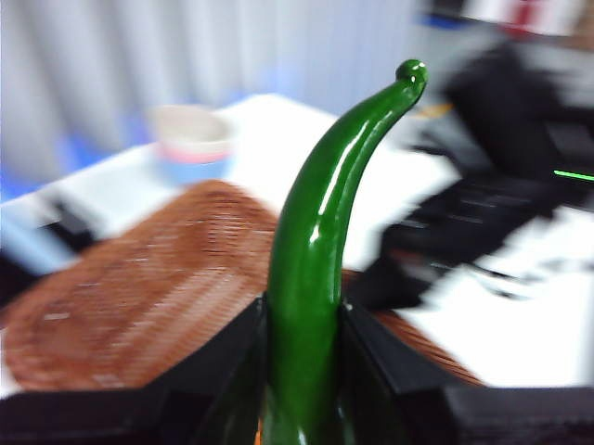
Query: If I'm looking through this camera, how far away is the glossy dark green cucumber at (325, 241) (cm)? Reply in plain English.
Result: The glossy dark green cucumber at (325, 241) lies at roughly 11.5 cm from the camera.
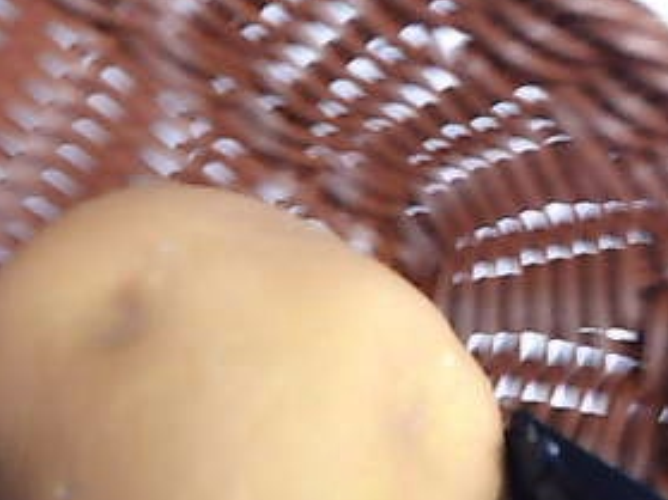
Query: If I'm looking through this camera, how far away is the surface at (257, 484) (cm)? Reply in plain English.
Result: The surface at (257, 484) lies at roughly 11.0 cm from the camera.
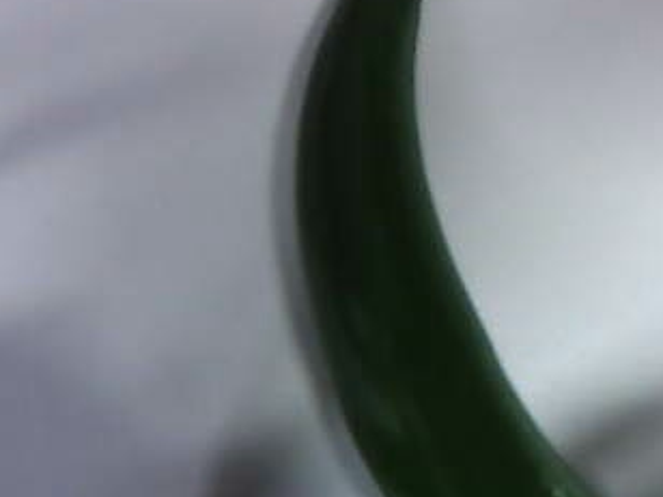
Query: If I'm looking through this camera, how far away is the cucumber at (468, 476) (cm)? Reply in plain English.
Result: The cucumber at (468, 476) lies at roughly 11.7 cm from the camera.
